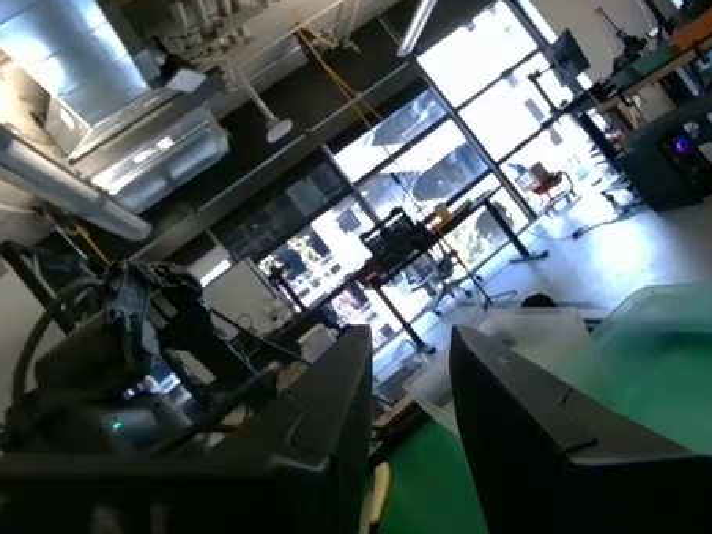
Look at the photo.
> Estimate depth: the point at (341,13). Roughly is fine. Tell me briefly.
Roughly 4563 millimetres from the viewpoint.
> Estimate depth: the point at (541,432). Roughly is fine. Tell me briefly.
Roughly 65 millimetres from the viewpoint.
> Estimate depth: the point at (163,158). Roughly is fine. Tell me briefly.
Roughly 4180 millimetres from the viewpoint.
